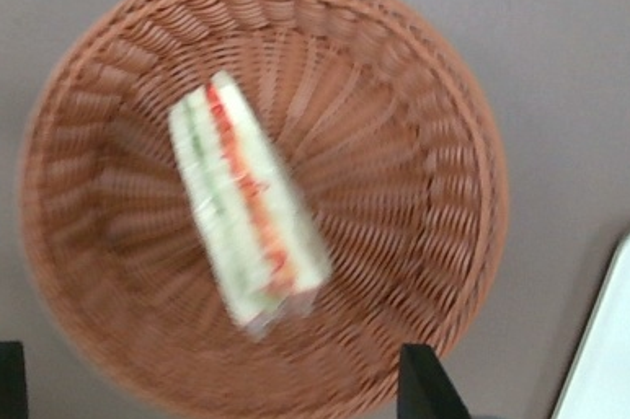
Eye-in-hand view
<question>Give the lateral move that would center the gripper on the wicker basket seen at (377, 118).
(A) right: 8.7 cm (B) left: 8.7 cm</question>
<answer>A</answer>
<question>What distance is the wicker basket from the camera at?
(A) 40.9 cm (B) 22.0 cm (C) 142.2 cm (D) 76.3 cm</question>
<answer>A</answer>
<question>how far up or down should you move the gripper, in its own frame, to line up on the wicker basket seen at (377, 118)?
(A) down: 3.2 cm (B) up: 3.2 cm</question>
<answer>B</answer>
